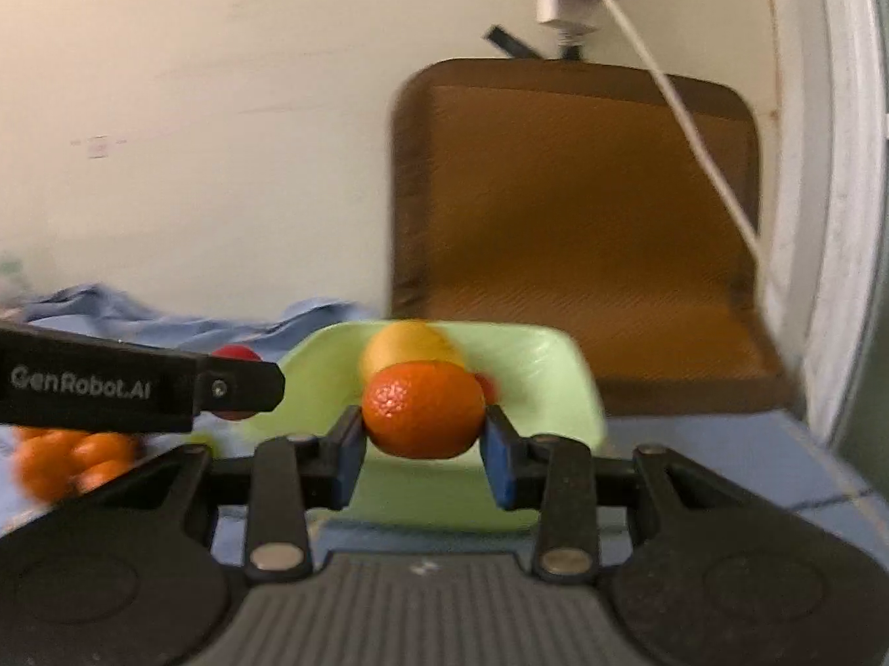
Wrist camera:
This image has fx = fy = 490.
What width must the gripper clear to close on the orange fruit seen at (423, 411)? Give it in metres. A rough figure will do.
Around 0.03 m across.

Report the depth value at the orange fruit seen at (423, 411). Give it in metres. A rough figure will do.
Looks like 0.12 m.

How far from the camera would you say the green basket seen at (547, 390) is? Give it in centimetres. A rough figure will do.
That's 30 cm.

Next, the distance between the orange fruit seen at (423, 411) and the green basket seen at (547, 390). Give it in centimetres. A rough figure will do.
Around 20 cm.

